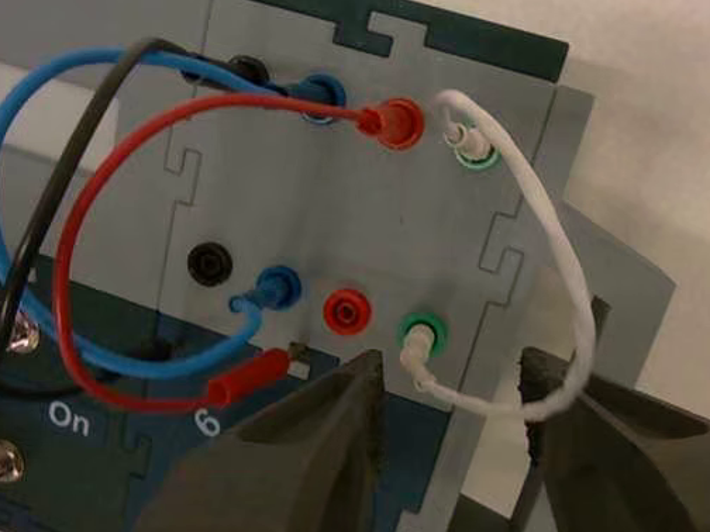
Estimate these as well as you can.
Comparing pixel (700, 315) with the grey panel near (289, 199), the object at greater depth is pixel (700, 315).
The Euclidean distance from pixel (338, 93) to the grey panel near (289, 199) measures 3.5 cm.
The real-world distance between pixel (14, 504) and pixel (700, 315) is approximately 28.0 cm.
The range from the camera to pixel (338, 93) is 16.9 cm.
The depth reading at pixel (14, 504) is 24.0 cm.
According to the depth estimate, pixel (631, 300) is 16.1 cm from the camera.
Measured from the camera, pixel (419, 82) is 16.5 cm away.
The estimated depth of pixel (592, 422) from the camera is 9.3 cm.
